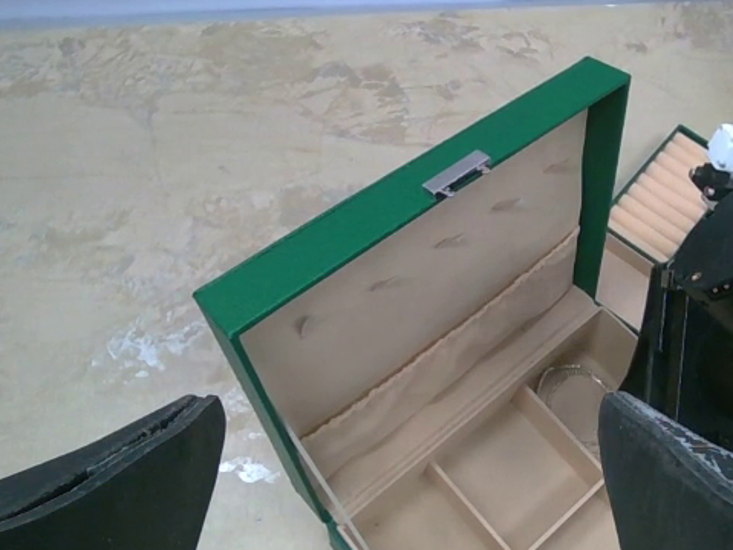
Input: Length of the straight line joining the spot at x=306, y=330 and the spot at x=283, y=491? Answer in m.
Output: Estimated: 0.184 m.
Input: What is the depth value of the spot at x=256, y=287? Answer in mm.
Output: Around 251 mm.
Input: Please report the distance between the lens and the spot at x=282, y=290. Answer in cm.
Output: Approximately 24.9 cm.
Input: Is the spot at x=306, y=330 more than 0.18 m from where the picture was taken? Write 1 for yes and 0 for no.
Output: 1
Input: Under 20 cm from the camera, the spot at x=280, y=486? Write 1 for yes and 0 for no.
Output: 0
